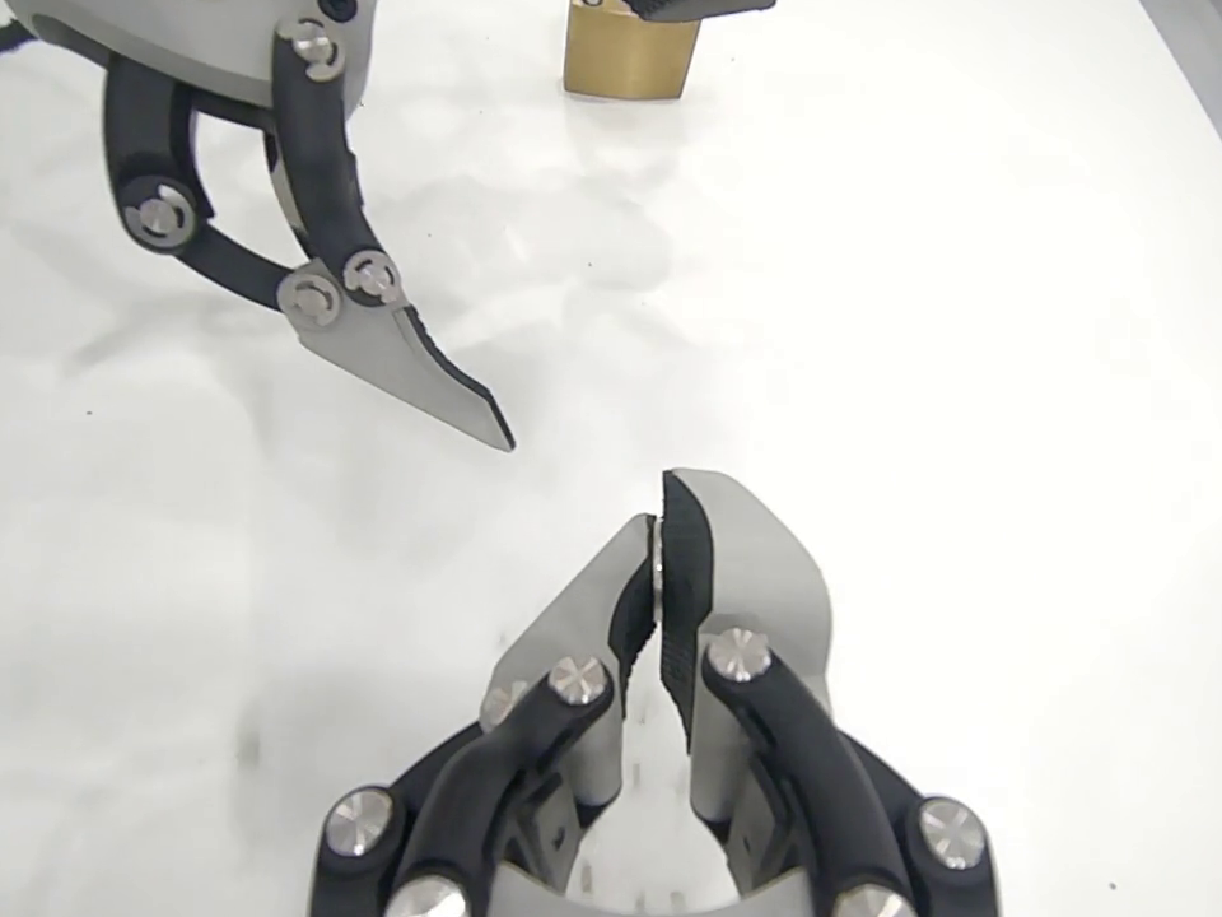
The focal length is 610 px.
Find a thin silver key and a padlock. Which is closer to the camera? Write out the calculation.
Thin silver key: pixel (653, 569), depth ≈ 10.6 cm
Padlock: pixel (628, 56), depth ≈ 20.8 cm
Compare the depths: 10.6 < 20.8
Closer to the camera: thin silver key
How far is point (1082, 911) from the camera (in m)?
0.169
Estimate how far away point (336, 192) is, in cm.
9.6
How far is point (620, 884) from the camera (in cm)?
14.8
